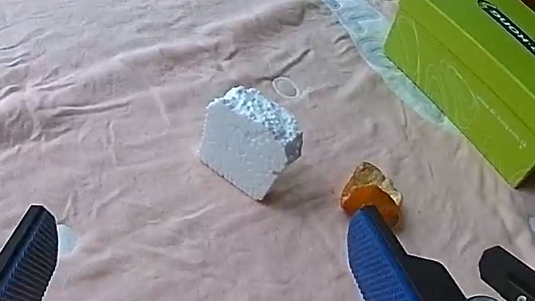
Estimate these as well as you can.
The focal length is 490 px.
Which is the closer of the two, the white foam block or the lime-green shoe box?
Answer: The nearer to the camera, of the white foam block and the lime-green shoe box, is the white foam block.
the white foam block how wide
Answer: A grasp on the white foam block requires a jaw opening of about 0.064 meters.
